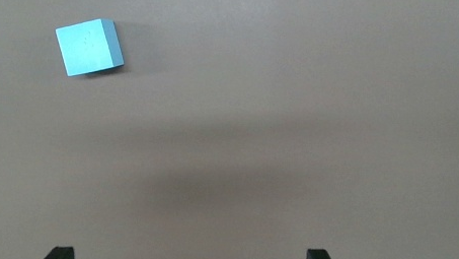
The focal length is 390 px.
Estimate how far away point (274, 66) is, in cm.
53.6
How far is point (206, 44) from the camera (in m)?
0.533
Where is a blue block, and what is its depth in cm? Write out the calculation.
Position in the image: (88, 43)
Endpoints: (61, 53), (118, 40)
Span in the image = sqrt((118 - 61)^2 + (53 - 40)^2) = 58 px
True span ≈ 7.1 cm
Distance from the camera = focal length * true span / span in the image = 390 * 7.1 / 58 = 47.7 cm
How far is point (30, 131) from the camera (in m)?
0.558
